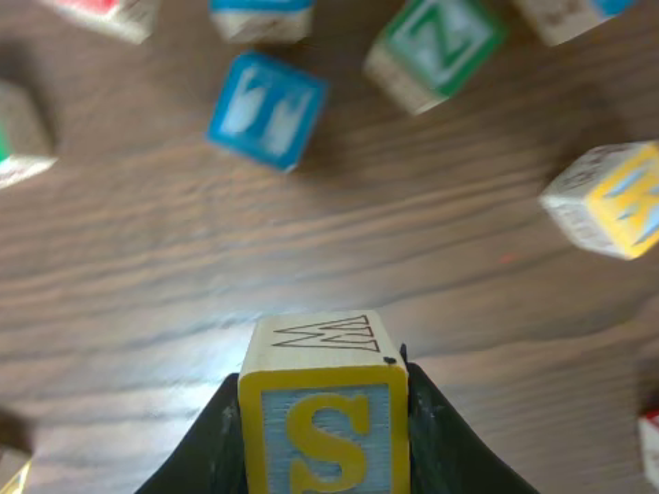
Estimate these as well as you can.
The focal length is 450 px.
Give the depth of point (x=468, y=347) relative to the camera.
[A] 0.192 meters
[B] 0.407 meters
A

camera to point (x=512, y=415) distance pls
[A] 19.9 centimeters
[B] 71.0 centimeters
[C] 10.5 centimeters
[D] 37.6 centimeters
A

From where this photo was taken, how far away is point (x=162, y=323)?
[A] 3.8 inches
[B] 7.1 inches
B

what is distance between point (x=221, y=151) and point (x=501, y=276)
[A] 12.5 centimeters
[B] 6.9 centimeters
A

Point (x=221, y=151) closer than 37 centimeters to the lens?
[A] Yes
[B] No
A

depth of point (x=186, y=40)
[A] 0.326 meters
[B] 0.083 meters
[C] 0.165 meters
C

